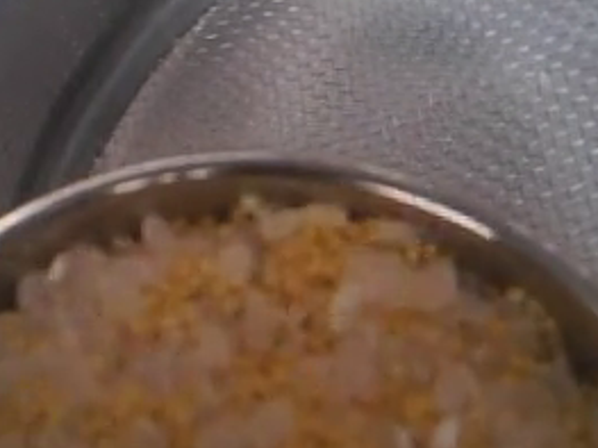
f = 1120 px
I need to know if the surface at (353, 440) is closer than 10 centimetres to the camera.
yes
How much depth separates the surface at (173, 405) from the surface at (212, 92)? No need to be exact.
15 centimetres
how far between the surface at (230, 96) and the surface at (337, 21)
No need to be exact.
3 centimetres
